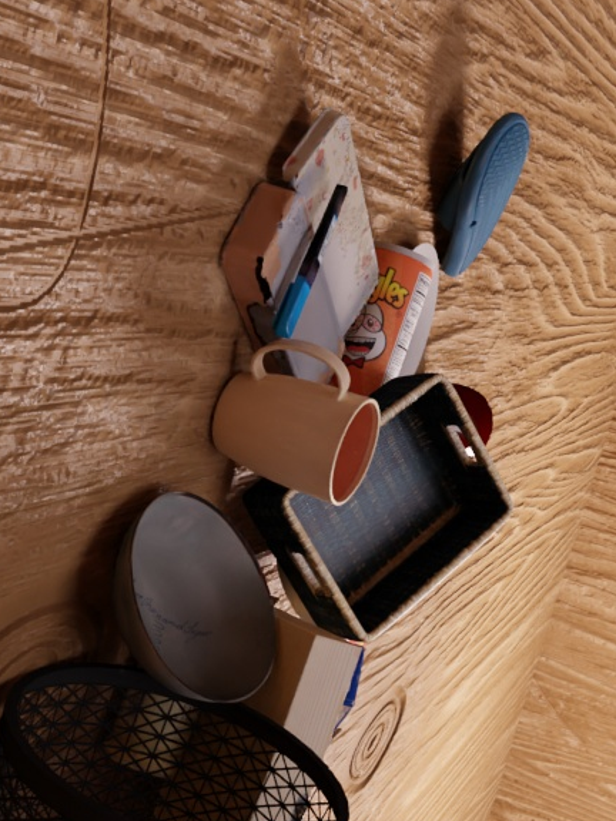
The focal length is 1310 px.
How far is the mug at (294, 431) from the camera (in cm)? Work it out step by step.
Edges: (220, 392), (372, 458)
Actual span ~ 12.0 cm
Apparent span = sqrt((372 - 220)**2 + (458 - 392)**2) = 166 px
Distance from the camera = focal length * actual span / apparent span = 1310 * 12.0 / 166 = 94.7 cm
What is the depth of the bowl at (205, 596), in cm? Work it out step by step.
Edges: (191, 494), (191, 699)
Actual span ~ 13.9 cm
Apparent span = 699 - 494 = 205 px
Distance from the camera = focal length * actual span / apparent span = 1310 * 13.9 / 205 = 88.8 cm
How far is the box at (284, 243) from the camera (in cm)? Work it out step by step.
Edges: (350, 124), (249, 341)
Actual span ~ 18.0 cm
Apparent span = sqrt((350 - 249)**2 + (341 - 124)**2) = 239 px
Distance from the camera = focal length * actual span / apparent span = 1310 * 18.0 / 239 = 98.7 cm
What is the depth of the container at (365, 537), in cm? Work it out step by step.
Edges: (281, 585), (483, 436)
Actual span ~ 20.4 cm
Apparent span = sqrt((483 - 281)**2 + (585 - 436)**2) = 251 px
Distance from the camera = focal length * actual span / apparent span = 1310 * 20.4 / 251 = 106.5 cm
